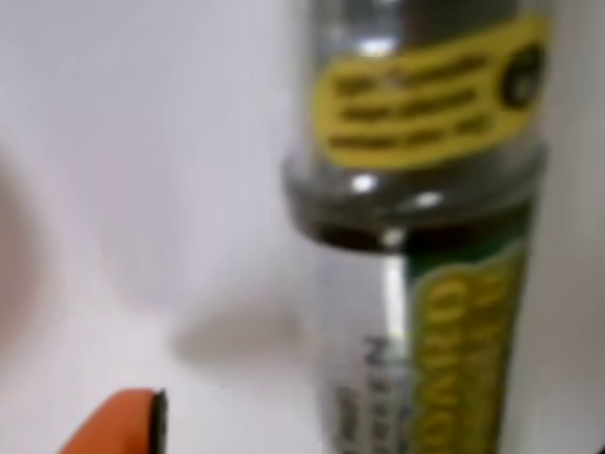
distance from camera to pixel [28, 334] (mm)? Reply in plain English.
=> Pixel [28, 334] sits about 65 mm away.
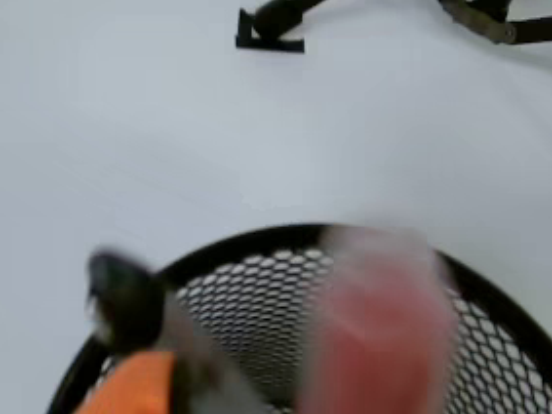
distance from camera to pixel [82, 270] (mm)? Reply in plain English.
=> Pixel [82, 270] sits about 230 mm away.
